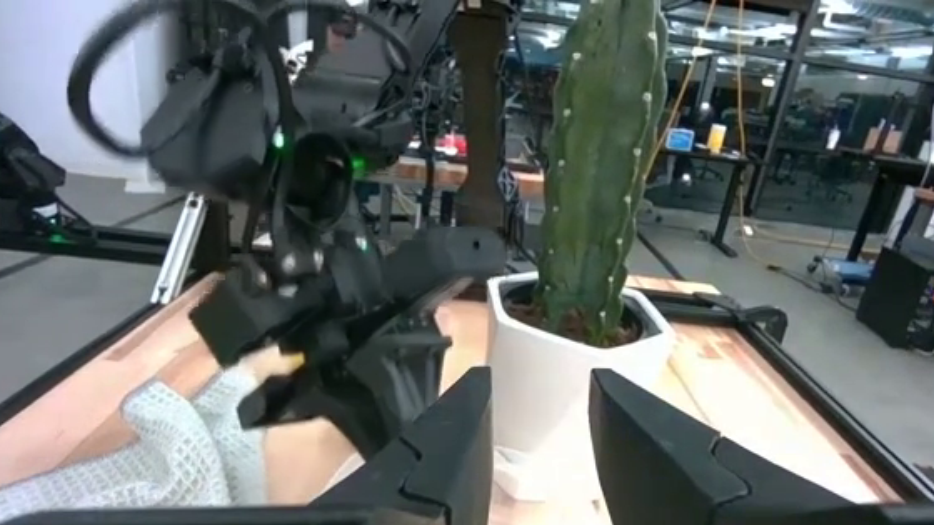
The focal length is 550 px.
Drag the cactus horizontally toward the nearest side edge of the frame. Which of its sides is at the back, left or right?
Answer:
Left.
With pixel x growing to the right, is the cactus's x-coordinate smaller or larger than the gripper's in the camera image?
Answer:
Larger.
